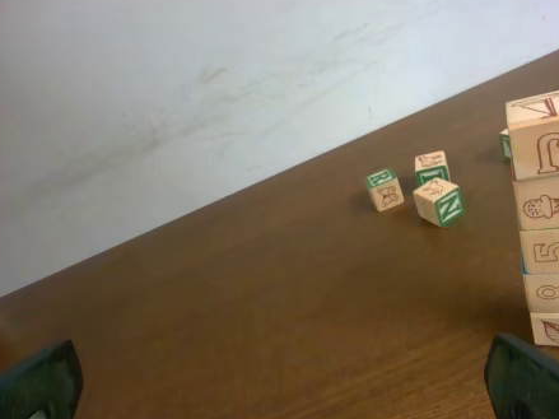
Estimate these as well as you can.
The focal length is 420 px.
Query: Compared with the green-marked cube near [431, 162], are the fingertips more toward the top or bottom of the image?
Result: Bottom.
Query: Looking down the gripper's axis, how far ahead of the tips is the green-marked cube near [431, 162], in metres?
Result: Roughly 0.330 m.
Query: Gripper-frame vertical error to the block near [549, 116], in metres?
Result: Up by 0.032 m.
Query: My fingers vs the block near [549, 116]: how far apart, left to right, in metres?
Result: Right by 0.113 m.
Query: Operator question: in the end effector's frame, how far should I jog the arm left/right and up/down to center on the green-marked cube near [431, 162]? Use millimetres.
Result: Right by 147 mm, down by 67 mm.
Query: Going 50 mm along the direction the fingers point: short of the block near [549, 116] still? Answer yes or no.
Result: Yes.
